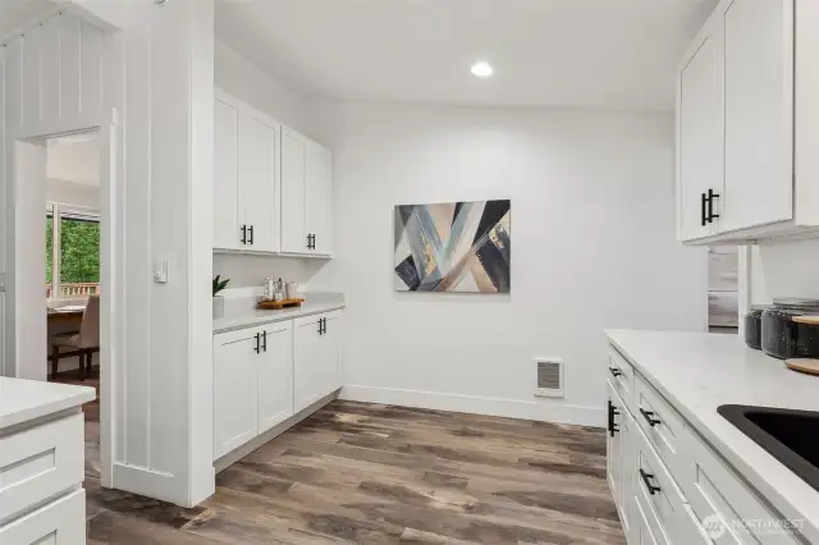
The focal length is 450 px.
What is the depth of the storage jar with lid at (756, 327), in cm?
182.2
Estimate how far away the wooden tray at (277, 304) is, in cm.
342.2
